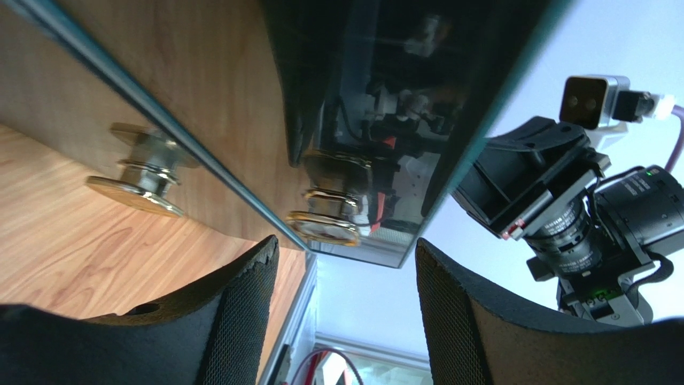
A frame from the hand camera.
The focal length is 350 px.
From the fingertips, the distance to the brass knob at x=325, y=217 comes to 2cm.
